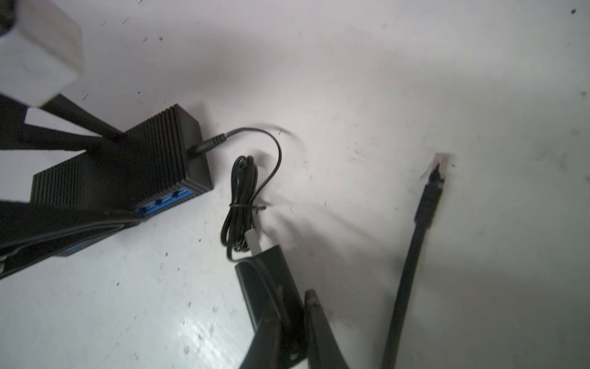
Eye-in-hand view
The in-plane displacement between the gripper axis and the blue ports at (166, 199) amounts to 0.095 m left and 0.005 m up.
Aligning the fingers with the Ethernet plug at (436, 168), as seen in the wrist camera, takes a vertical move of 0.037 m up.
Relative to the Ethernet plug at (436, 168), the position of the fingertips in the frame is lower.
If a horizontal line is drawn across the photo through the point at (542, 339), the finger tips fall above it.
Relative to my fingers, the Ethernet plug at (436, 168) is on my right.
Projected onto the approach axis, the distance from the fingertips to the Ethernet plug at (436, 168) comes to 0.054 m.
